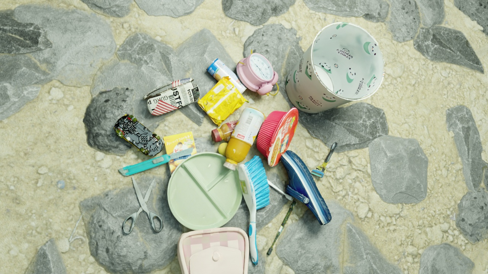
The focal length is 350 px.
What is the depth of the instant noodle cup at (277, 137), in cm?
106.4
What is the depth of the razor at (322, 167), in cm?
116.3
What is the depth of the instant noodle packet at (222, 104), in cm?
107.2
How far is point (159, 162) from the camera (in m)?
1.00
